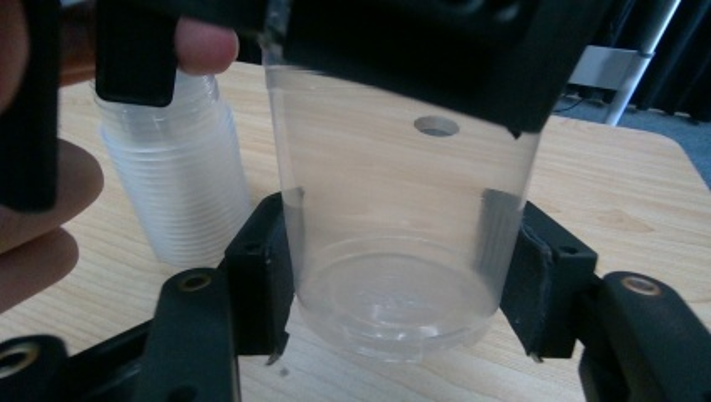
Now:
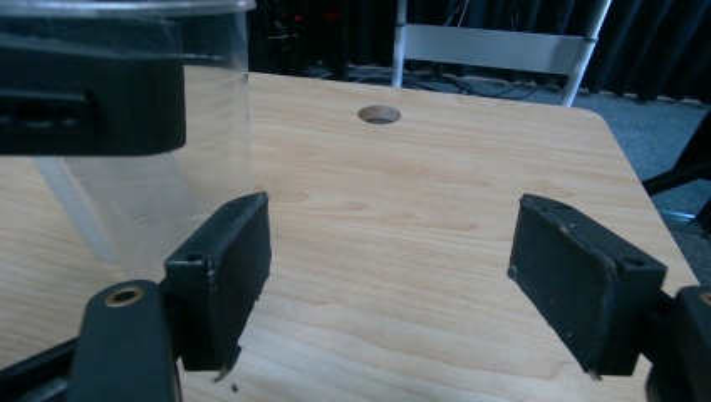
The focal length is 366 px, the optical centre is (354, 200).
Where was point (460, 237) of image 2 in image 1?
hidden
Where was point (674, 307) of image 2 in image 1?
on the gripper
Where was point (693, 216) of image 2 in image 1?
out of view
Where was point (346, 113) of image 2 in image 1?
[402, 122]
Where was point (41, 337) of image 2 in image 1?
[106, 337]
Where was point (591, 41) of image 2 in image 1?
[646, 55]
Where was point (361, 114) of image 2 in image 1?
[417, 125]
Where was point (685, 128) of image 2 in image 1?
out of view
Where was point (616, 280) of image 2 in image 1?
on the gripper
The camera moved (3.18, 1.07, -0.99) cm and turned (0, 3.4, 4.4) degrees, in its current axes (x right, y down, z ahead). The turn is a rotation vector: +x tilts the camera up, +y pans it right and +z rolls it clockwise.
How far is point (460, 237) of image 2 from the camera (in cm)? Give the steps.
Same point in image 1: hidden, so can't triangulate
Depth by eye ≈ 26.6 cm
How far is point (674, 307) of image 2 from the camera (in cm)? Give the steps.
Same point in image 1: it moves with the camera, so can't triangulate
Depth by eye ≈ 6.2 cm
